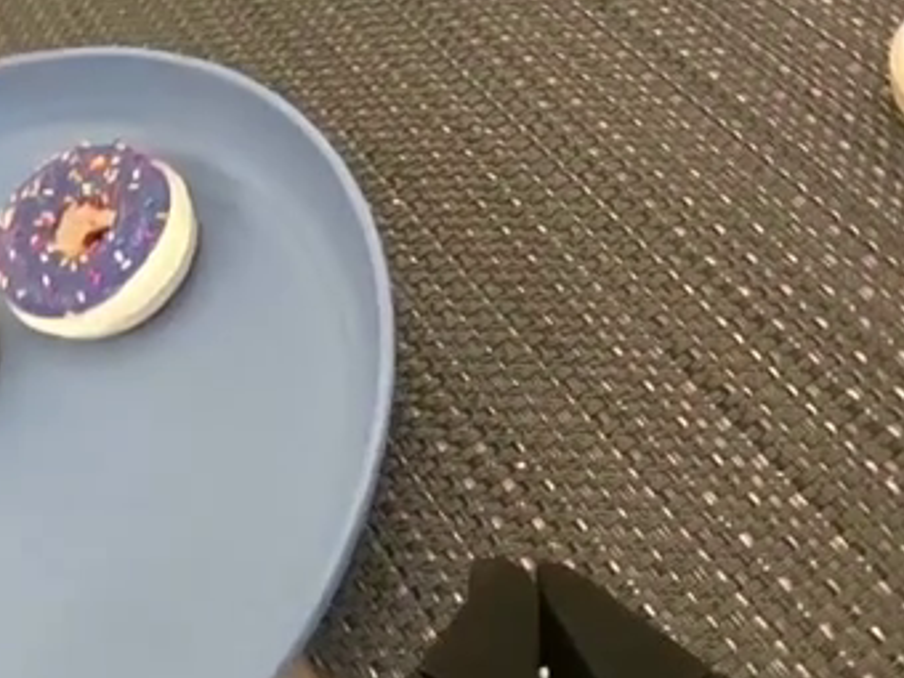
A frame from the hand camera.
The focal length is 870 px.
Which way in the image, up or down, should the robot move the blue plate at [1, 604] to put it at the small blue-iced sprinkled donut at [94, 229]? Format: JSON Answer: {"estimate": "up"}
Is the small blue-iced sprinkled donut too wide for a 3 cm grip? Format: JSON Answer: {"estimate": true}
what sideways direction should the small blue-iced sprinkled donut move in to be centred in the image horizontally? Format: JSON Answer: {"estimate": "right"}
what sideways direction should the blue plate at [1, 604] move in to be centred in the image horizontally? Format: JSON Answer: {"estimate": "right"}
